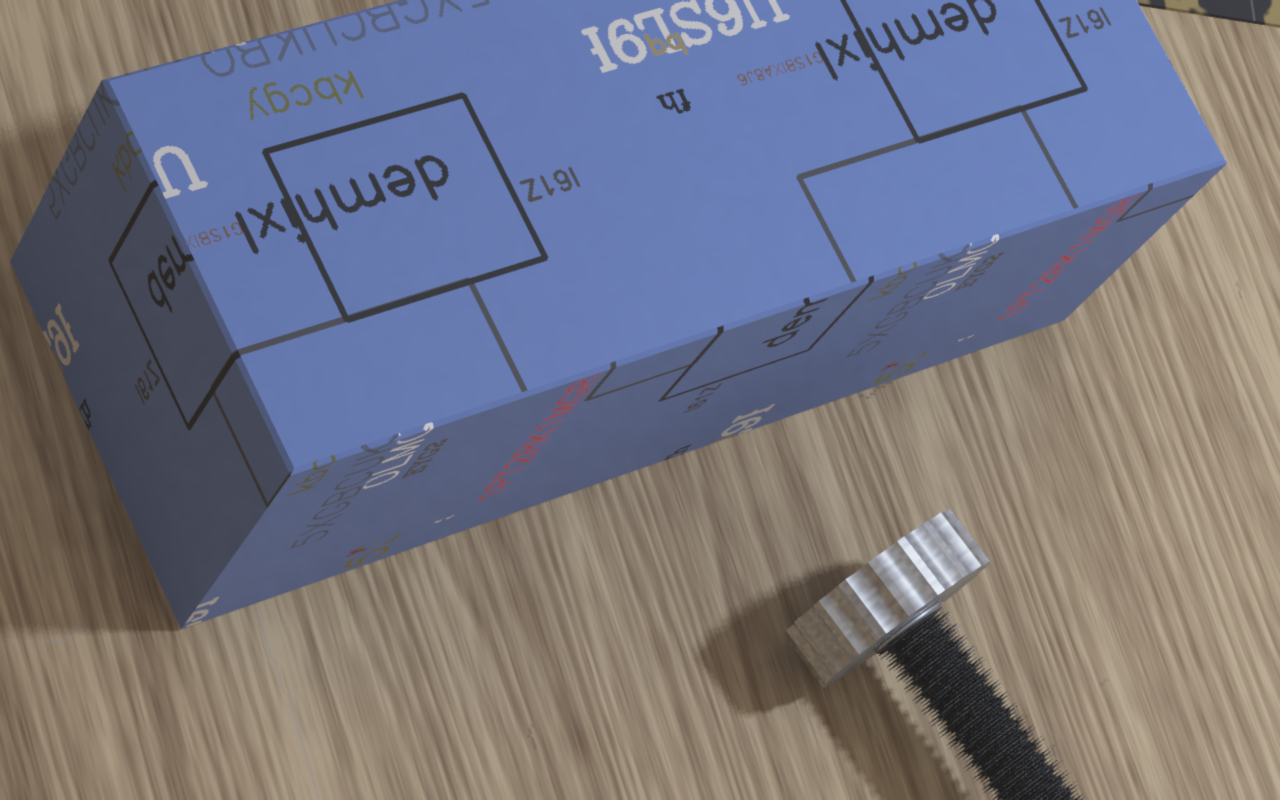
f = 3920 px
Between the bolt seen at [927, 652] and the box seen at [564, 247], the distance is 4 in.
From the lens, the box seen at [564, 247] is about 26 in away.
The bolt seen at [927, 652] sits 28 in from the camera.
